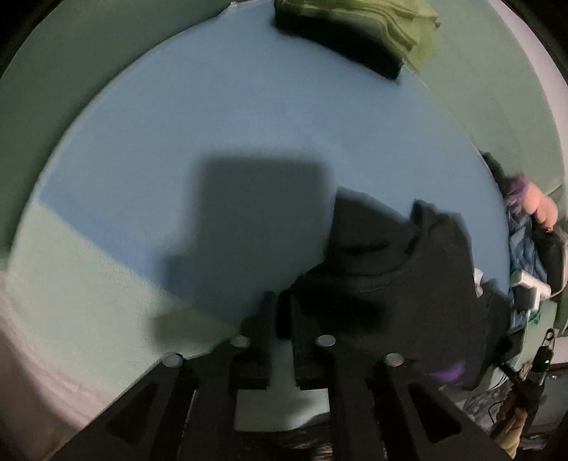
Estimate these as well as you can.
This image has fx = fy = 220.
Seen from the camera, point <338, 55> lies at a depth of 0.179 m.
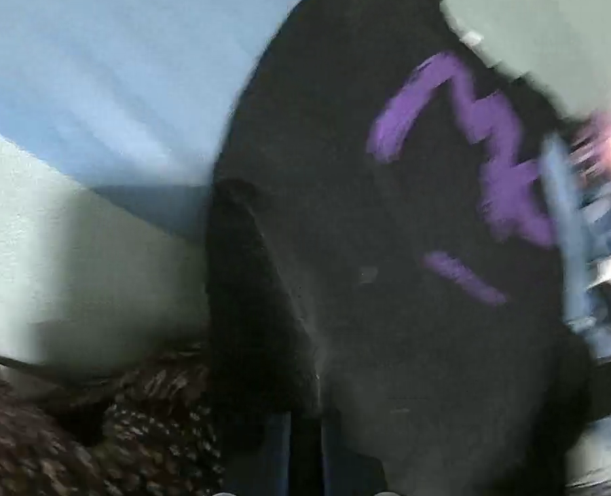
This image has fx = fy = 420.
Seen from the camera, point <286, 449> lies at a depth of 0.090 m.
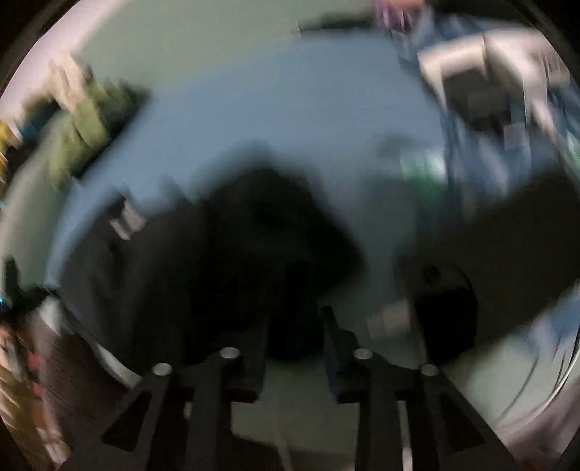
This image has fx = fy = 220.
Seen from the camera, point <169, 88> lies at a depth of 0.442 m.
